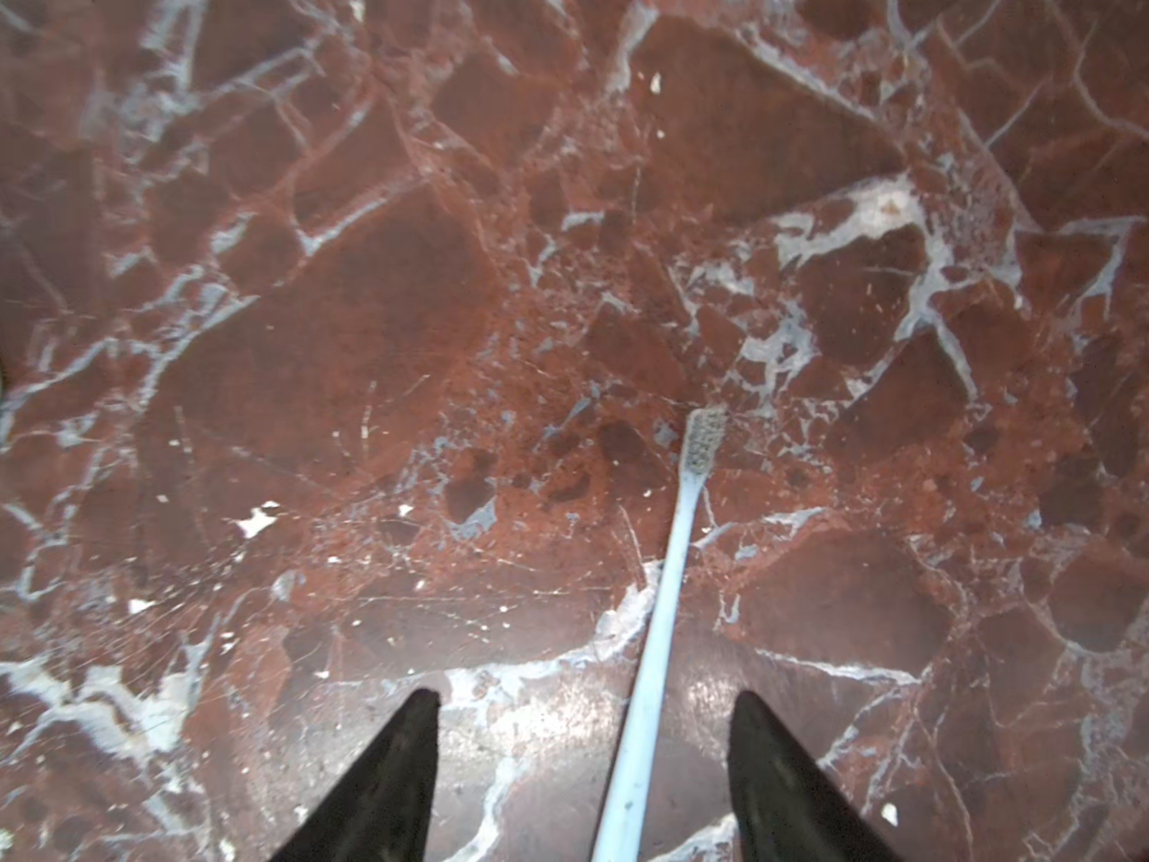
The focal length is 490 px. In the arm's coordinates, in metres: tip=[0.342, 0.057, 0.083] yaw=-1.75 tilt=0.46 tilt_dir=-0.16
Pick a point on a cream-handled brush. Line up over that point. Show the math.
Cream-handled brush: pixel (627, 794)
Going straight down, the gripper lands at: (584, 588)
Gap right in the picture ≈ 0.015 m
Gap up in the picture ≈ -0.064 m
Picture right, in the arm's axes = (cos(yaw), sin(yaw)) = (cos(-1.75), sin(-1.75)) = (-0.178, -0.984)
Picture up, in the arm's axes = (-sin(yaw), cos(yaw)) = (0.984, -0.178)
Move = gap right × picture right + gap up × picture up = 0.015 × (-0.178, -0.984) + (-0.064) × (0.984, -0.178) = (-0.066, -0.003) m
New position = tip + move = (0.342, 0.057) + (-0.066, -0.003) = (0.276, 0.054) m
Distance to move = √((-0.066)² + (-0.003)²) = 0.066 m
Already lined up (within 0.02 m)? 0.066 ≥ 0.02, so no
